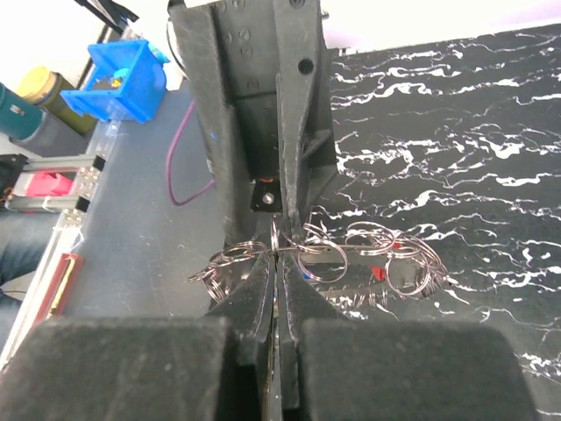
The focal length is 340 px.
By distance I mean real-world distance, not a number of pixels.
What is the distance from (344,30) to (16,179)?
2.938 ft

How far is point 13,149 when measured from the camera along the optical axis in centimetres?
197.9

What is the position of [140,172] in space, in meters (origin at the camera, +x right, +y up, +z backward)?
(-0.315, 0.094, -0.770)

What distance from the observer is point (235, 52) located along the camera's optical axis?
0.181 metres

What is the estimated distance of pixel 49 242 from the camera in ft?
2.584

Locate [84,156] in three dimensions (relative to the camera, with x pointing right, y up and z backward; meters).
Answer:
(-0.477, 0.140, -0.829)

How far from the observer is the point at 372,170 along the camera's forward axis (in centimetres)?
57.1

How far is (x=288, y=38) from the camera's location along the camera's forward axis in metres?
0.162

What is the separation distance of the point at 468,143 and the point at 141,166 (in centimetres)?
65.6

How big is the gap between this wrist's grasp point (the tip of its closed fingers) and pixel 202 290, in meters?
0.480

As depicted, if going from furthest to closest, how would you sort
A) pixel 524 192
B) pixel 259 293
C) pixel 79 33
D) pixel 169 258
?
pixel 79 33
pixel 169 258
pixel 524 192
pixel 259 293

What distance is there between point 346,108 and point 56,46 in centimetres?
231.6

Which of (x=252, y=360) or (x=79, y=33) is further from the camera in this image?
(x=79, y=33)

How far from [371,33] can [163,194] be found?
53.7 centimetres

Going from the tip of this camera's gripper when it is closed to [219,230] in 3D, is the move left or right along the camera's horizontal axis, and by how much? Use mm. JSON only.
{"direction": "left", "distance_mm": 111}

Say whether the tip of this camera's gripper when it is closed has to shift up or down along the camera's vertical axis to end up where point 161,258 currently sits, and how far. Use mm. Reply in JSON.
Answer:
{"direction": "down", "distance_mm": 65}

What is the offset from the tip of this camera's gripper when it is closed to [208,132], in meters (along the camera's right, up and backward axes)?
(-0.033, 0.058, -0.012)

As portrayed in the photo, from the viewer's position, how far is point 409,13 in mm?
643

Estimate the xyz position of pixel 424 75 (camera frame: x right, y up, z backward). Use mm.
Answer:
(256, 246, -607)

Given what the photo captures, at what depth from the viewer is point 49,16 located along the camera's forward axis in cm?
207.6

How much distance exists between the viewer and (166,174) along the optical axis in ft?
2.428

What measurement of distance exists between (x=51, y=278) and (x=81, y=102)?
16.74 inches

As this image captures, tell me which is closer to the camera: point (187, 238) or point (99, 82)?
point (187, 238)

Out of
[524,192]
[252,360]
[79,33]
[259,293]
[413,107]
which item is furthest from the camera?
[79,33]

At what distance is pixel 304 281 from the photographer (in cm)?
10.6

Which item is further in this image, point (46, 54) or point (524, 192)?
point (46, 54)

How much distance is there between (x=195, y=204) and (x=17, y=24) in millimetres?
2145
